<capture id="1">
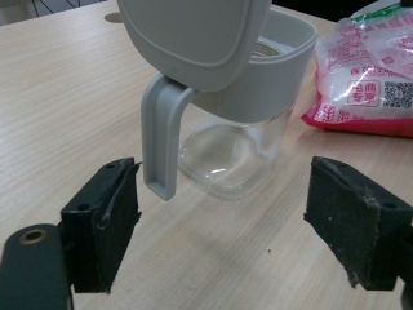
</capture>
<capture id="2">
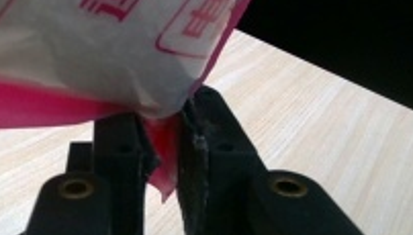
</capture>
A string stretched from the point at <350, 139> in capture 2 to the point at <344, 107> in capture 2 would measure 4.1cm.
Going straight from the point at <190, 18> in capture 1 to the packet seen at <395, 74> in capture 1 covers 21.7cm.
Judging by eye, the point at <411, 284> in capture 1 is 6.5cm from the camera.
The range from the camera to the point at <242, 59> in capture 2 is 33.7cm.
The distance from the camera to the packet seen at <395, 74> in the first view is 24.1cm.
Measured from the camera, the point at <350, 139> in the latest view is 28.7cm away.
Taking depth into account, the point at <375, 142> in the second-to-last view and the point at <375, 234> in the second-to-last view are 22.5cm apart.
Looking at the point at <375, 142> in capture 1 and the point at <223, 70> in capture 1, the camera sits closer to the point at <223, 70> in capture 1.
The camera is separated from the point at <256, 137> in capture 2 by 25.6cm.
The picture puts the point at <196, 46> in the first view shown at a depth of 11.0cm.
